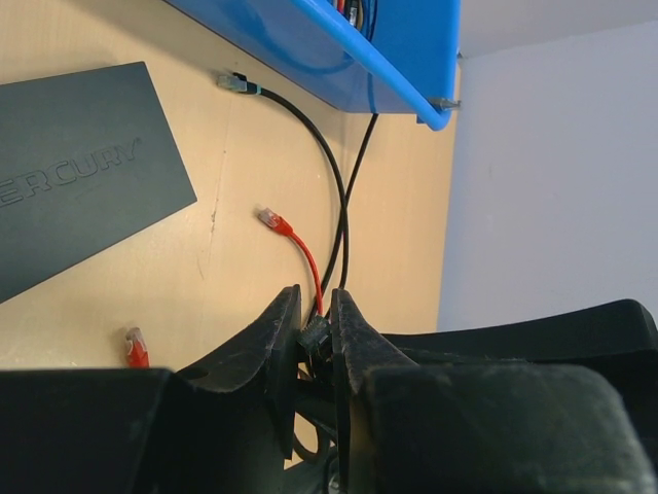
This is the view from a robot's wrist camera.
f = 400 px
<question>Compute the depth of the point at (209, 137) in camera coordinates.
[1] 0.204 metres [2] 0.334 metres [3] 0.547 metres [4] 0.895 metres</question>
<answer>2</answer>
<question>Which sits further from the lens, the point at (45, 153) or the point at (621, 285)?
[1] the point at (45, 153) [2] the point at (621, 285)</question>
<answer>2</answer>
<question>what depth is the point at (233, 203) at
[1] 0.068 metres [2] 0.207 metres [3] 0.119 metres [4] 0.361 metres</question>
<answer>4</answer>
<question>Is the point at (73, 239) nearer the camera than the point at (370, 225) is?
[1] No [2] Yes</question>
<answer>2</answer>
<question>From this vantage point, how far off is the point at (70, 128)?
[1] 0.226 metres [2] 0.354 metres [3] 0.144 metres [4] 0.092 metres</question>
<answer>1</answer>
